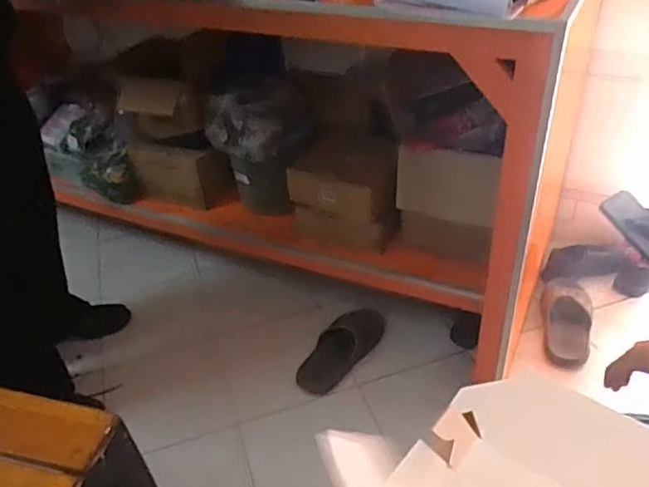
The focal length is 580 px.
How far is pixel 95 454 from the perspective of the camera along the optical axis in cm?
75.4

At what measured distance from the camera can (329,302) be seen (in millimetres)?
1457

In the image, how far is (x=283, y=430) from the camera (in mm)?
1290

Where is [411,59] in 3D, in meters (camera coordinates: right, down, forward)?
(0.170, -0.361, 1.136)

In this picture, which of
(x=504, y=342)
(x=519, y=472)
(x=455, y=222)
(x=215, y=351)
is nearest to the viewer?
(x=519, y=472)

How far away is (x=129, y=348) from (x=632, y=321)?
1.182m

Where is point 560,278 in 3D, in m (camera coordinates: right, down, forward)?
(0.593, 0.089, 1.450)

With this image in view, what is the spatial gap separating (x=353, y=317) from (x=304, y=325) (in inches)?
4.73

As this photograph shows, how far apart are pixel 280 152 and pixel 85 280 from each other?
647 millimetres

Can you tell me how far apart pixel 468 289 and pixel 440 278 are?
67 millimetres

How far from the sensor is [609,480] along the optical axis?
67.3 centimetres

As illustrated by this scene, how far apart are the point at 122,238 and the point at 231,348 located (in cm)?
49.5

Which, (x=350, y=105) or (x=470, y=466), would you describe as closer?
(x=470, y=466)

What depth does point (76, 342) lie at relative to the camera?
133.9 cm

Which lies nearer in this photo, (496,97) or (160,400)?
(496,97)

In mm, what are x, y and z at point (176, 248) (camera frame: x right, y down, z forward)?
(-421, 13, 1640)

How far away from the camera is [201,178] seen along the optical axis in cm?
149.9

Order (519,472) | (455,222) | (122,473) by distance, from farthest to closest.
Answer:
(455,222) > (122,473) > (519,472)

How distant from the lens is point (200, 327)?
56.97 inches

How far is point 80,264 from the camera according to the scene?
1.557 meters

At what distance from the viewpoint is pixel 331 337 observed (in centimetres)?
139.0

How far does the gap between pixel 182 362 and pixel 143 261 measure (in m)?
0.368

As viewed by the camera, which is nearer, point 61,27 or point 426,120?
point 426,120
